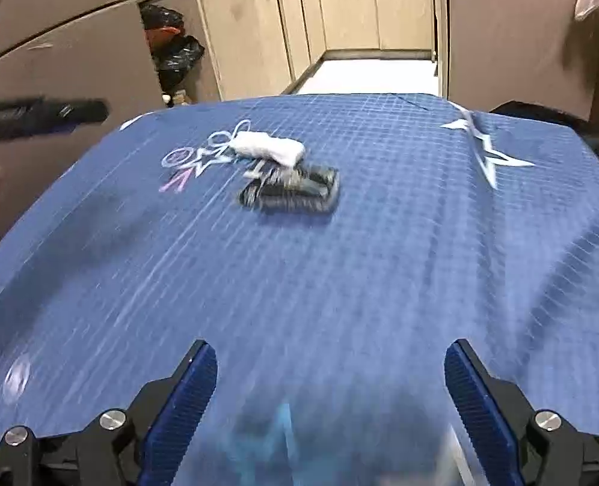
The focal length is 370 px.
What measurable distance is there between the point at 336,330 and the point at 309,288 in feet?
0.13

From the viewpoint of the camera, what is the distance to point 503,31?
83.4cm

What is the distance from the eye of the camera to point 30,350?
0.26 meters

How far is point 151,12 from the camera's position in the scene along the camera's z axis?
106.2 cm

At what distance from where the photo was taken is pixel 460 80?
3.275ft

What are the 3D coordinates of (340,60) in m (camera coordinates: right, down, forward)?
(0.276, -1.319, 2.432)

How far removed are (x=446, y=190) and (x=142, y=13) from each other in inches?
51.37

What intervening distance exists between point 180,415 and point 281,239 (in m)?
0.22

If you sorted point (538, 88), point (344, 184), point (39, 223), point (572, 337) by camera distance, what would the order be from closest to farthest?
1. point (572, 337)
2. point (344, 184)
3. point (39, 223)
4. point (538, 88)

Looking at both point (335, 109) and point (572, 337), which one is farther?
point (335, 109)

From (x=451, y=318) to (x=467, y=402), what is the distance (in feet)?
0.45

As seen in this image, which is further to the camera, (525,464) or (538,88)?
(538,88)

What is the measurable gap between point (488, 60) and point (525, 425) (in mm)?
1160

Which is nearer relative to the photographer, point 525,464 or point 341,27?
point 525,464

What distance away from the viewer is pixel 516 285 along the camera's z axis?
0.27 metres

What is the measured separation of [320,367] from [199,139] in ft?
1.24

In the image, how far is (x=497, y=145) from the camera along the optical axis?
0.46 m

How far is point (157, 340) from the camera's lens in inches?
9.70

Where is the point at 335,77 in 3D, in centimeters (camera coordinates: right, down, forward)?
(21.5, -104.8, 216.7)

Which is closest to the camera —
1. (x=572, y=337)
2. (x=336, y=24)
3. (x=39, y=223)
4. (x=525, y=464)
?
(x=525, y=464)

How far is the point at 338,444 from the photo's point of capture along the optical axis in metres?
0.17

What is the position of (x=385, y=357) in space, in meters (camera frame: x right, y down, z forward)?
(0.051, 0.069, 0.209)

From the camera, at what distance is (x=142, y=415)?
0.08m
